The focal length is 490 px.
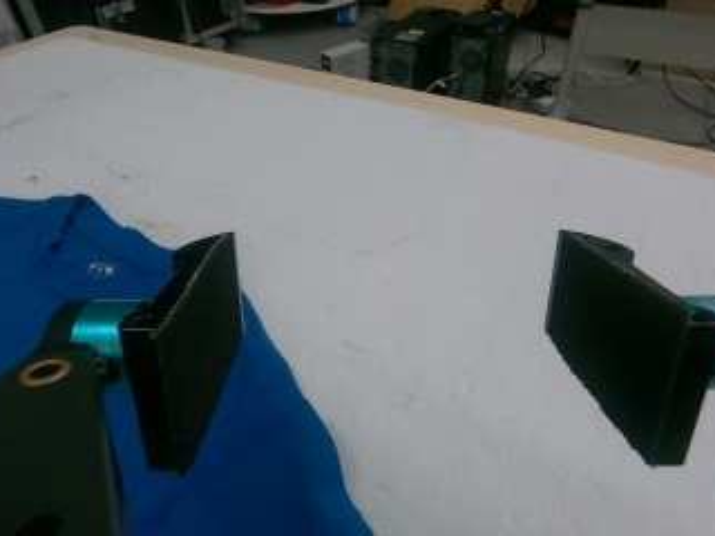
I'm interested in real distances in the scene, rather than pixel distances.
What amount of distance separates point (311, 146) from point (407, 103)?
116 millimetres

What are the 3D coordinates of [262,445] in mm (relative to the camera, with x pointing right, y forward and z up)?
(-40, 202, -74)

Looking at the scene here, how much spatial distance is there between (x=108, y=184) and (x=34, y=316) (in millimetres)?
140

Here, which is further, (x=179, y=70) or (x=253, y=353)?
(x=179, y=70)

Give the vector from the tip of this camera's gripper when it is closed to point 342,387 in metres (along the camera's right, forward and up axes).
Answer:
(-0.013, 0.121, -0.051)

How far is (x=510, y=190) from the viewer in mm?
351

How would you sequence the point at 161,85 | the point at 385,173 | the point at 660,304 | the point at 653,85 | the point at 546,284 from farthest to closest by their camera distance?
the point at 653,85 > the point at 161,85 > the point at 385,173 > the point at 546,284 > the point at 660,304

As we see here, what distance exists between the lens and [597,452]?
0.207 meters

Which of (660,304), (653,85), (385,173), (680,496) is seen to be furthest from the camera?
(653,85)

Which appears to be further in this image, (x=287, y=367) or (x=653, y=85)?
(x=653, y=85)

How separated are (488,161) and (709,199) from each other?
0.151 meters

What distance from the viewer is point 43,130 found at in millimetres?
444

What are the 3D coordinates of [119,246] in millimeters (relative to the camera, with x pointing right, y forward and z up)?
(-152, 306, 14)

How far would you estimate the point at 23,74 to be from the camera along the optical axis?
21.76 inches

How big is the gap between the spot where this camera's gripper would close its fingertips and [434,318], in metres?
0.157

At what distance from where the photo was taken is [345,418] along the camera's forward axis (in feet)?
0.724

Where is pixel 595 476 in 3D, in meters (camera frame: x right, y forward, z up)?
(0.097, 0.199, -0.085)

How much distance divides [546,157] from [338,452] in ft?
0.938

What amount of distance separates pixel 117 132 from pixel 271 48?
2.328 meters

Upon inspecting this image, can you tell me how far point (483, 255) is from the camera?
11.78 inches

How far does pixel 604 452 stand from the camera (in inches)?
8.15

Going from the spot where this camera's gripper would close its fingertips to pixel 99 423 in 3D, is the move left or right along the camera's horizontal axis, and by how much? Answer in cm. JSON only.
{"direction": "left", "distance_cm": 3.7}

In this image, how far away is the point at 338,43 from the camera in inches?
100.41

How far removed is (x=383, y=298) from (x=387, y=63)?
5.085 ft

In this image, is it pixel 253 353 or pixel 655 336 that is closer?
pixel 655 336

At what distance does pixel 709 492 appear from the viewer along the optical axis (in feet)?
0.637

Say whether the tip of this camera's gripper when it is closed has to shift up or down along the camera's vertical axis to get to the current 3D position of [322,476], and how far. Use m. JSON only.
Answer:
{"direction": "down", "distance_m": 0.077}
